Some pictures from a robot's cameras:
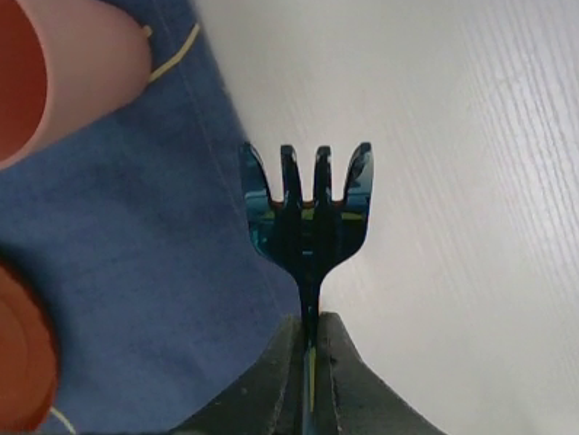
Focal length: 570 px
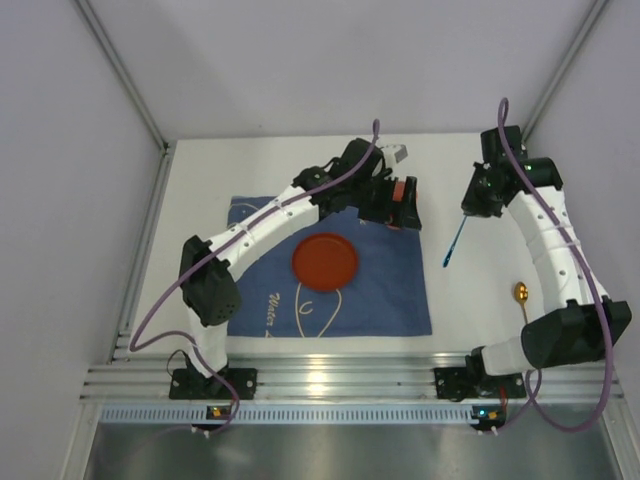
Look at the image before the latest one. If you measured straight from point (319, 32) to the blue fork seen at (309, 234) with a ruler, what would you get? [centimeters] 23.3 centimetres.
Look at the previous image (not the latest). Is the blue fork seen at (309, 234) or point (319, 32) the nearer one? The blue fork seen at (309, 234).
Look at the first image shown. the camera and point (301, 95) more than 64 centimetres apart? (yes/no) No.
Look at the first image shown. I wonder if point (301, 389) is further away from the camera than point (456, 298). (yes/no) No.
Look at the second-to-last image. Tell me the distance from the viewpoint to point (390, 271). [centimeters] 36.1 centimetres.
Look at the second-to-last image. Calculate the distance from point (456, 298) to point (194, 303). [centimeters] 17.4 centimetres.
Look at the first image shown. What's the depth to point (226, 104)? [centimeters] 34.7 centimetres.
